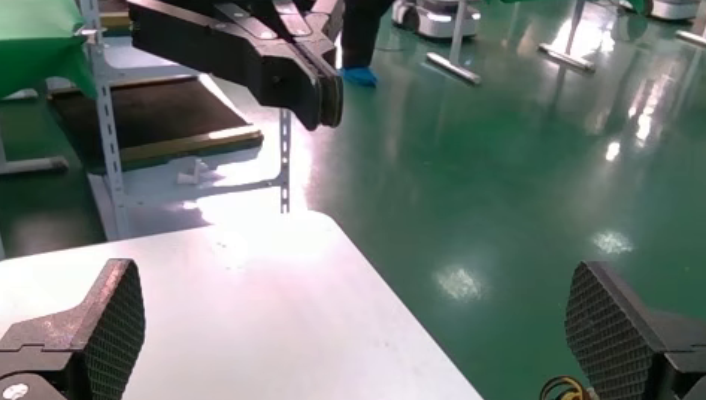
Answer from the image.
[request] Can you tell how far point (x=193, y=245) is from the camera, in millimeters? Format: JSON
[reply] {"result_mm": 1059}
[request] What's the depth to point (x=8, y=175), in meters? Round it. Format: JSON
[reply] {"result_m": 2.41}
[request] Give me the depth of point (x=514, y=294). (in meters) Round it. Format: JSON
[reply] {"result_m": 2.22}
